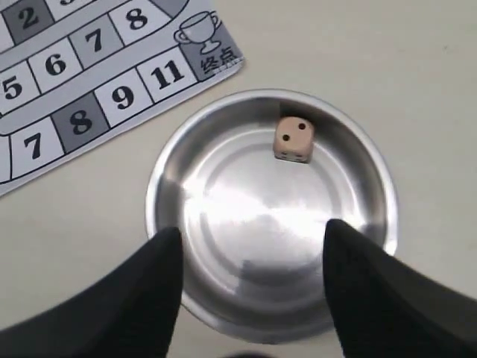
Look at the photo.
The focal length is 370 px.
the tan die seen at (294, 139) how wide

~30 millimeters

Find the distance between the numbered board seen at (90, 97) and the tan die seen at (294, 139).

~199 millimeters

